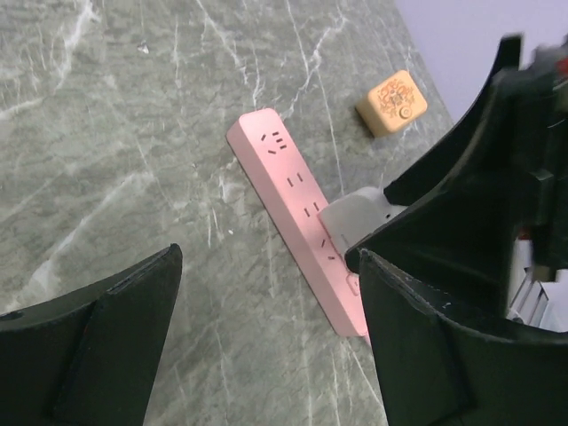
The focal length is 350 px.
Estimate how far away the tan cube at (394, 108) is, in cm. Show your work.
True size ≈ 5.4 cm
Edge pixels: (378, 85), (405, 124)
Apparent size = sqrt((405 - 378)^2 + (124 - 85)^2) = 47 px
Distance = focal length * true size / apparent size = 350 * 5.4 / 47 = 40.2 cm
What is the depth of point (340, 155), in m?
0.389
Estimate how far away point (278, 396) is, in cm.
24.2
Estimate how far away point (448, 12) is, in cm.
66.2
